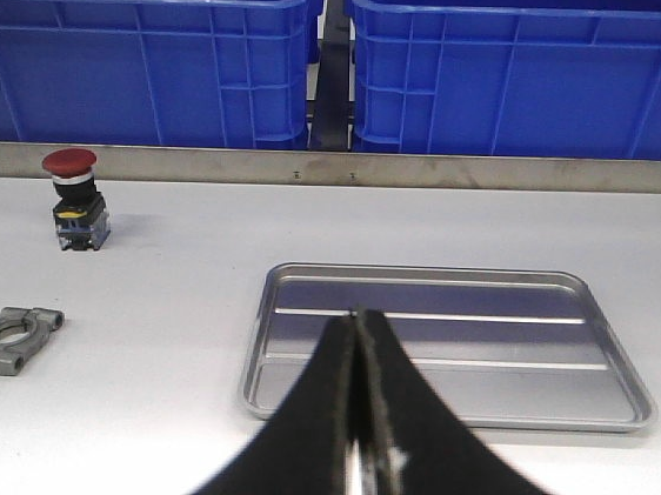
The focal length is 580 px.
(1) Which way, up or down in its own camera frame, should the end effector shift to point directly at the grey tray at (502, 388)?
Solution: Down
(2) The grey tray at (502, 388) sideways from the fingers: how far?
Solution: Right by 3.5 inches
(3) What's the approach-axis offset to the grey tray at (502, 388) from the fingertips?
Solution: 7.5 inches
